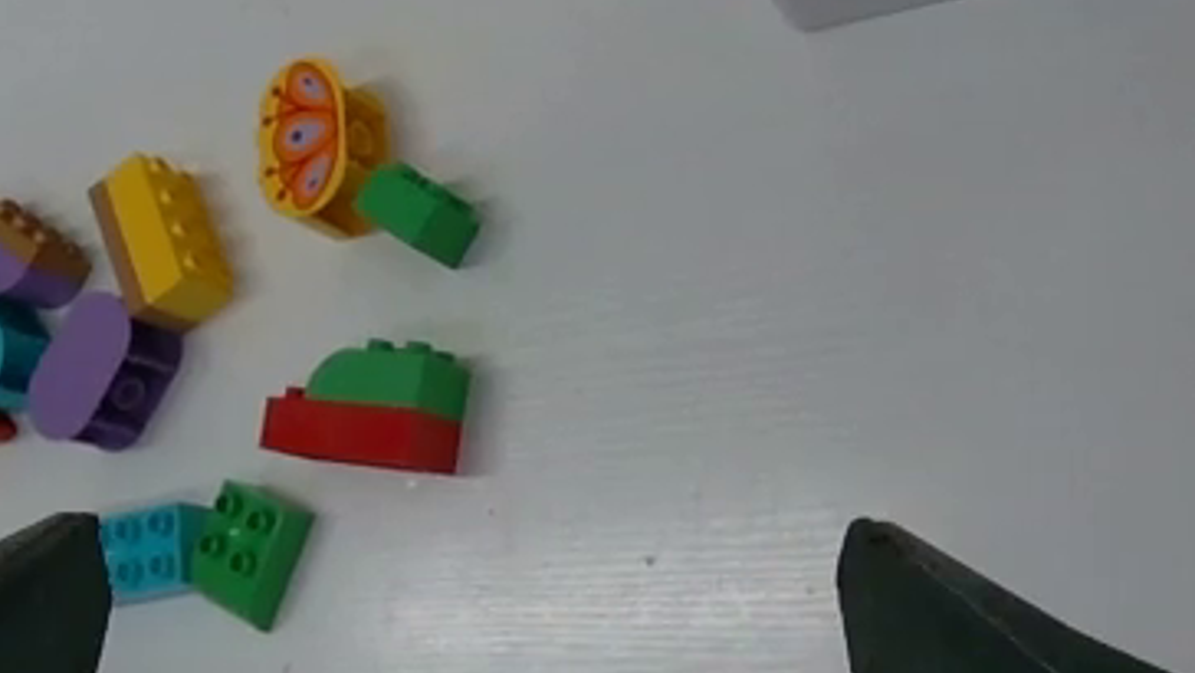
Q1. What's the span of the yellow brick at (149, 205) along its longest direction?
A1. 2.8 inches

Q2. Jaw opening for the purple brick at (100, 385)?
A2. 1.9 inches

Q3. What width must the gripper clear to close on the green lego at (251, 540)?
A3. 1.4 inches

